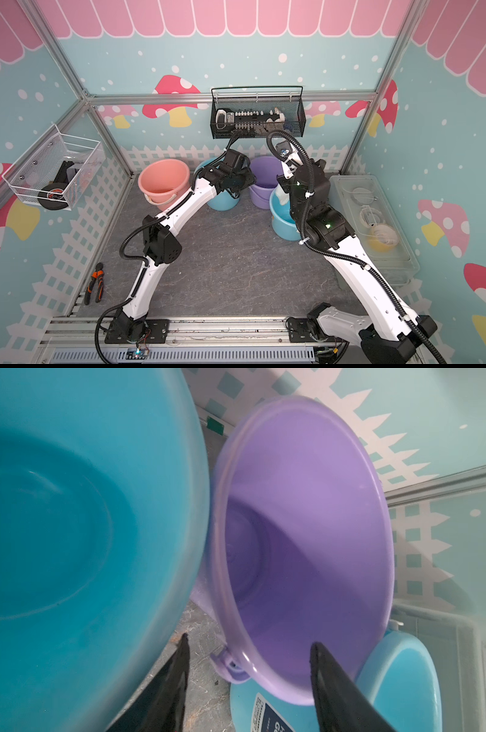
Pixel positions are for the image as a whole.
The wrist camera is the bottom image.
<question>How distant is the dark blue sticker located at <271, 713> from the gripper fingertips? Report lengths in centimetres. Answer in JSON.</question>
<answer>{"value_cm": 14.3}</answer>
